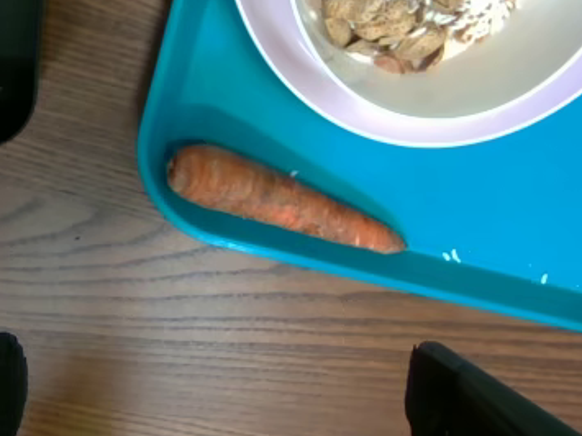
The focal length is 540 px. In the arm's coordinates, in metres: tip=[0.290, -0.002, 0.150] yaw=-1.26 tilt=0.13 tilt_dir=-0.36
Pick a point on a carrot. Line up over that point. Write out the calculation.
Carrot: pixel (225, 182)
Going straight down, the gripper lands at: (189, 128)
Error right in the picture ≈ 0.013 m
Error up in the picture ≈ -0.017 m
Picture right, in the arm's axes = (cos(yaw), sin(yaw)) = (cos(-1.26), sin(-1.26)) = (0.306, -0.952)
Picture up, in the arm's axes = (-sin(yaw), cos(yaw)) = (0.952, 0.306)
Move = error right × picture right + error up × picture up = 0.013 × (0.306, -0.952) + (-0.017) × (0.952, 0.306) = (-0.012, -0.018) m
New position = tip + move = (0.290, -0.002) + (-0.012, -0.018) = (0.278, -0.020) m
Distance to move = √((-0.012)² + (-0.018)²) = 0.022 m
Lined up before moving (within 0.02 m)? 0.022 ≥ 0.02, so no
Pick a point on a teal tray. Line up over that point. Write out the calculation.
Teal tray: pixel (568, 222)
Going straight down, the gripper lands at: (189, 128)
Error right in the picture ≈ 0.196 m
Error up in the picture ≈ -0.054 m
Picture right, in the arm's axes = (cos(yaw), sin(yaw)) = (cos(-1.26), sin(-1.26)) = (0.306, -0.952)
Picture up, in the arm's axes = (-sin(yaw), cos(yaw)) = (0.952, 0.306)
Move = error right × picture right + error up × picture up = 0.196 × (0.306, -0.952) + (-0.054) × (0.952, 0.306) = (0.009, -0.203) m
New position = tip + move = (0.290, -0.002) + (0.009, -0.203) = (0.299, -0.205) m
Distance to move = √(0.009² + (-0.203)²) = 0.203 m
Lined up before moving (within 0.02 m)? 0.203 ≥ 0.02, so no
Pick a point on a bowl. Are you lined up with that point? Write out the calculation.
Bowl: pixel (454, 107)
Going straight down, the gripper lands at: (189, 128)
Error right in the picture ≈ 0.099 m
Error up in the picture ≈ 0.018 m
Picture right, in the arm's axes = (cos(yaw), sin(yaw)) = (cos(-1.26), sin(-1.26)) = (0.306, -0.952)
Picture up, in the arm's axes = (-sin(yaw), cos(yaw)) = (0.952, 0.306)
Move = error right × picture right + error up × picture up = 0.099 × (0.306, -0.952) + 0.018 × (0.952, 0.306) = (0.047, -0.089) m
New position = tip + move = (0.290, -0.002) + (0.047, -0.089) = (0.337, -0.091) m
Distance to move = √(0.047² + (-0.089)²) = 0.101 m
Lined up (within 0.02 m)? 0.101 ≥ 0.02, so no
